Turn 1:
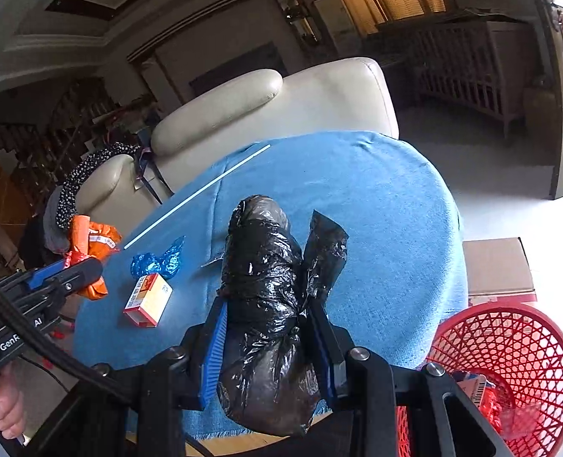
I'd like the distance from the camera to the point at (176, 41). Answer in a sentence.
The distance between the camera and the point at (176, 41) comes out to 3.56 meters.
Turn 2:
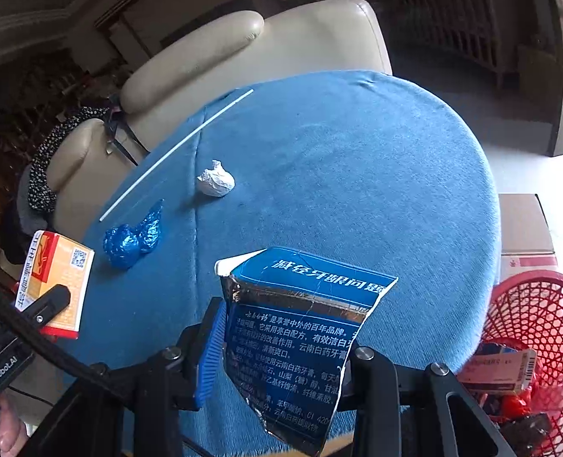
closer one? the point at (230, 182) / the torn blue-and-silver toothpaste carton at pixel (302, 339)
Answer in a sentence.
Out of the point at (230, 182) and the torn blue-and-silver toothpaste carton at pixel (302, 339), closest to the camera is the torn blue-and-silver toothpaste carton at pixel (302, 339).
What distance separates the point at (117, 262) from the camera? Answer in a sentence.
The point at (117, 262) lies at roughly 0.35 meters from the camera.
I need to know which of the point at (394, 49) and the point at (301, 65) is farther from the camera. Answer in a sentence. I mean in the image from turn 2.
Comparing the point at (301, 65) and the point at (394, 49), the more distant object is the point at (394, 49).
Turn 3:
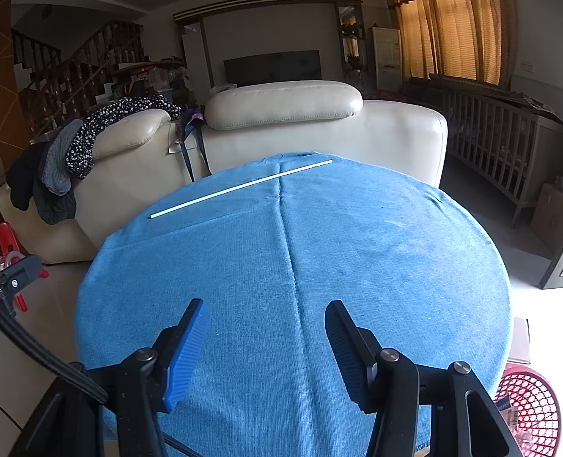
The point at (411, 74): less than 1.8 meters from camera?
No.
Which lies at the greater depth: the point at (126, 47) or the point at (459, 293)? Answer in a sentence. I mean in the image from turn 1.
Looking at the point at (126, 47) and the point at (459, 293), the one further back is the point at (126, 47).
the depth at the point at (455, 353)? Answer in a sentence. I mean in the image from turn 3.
The scene depth at the point at (455, 353) is 0.25 meters.
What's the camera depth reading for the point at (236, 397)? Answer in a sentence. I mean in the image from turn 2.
The point at (236, 397) sits 0.19 meters from the camera.
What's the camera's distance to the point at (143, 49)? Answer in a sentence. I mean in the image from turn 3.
The range from the camera to the point at (143, 49) is 3.58 meters.
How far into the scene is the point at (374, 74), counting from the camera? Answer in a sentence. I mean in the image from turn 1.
The distance between the camera and the point at (374, 74) comes out to 0.75 meters.
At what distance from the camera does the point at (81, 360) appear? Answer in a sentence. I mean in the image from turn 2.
The point at (81, 360) has a depth from the camera of 0.28 meters.
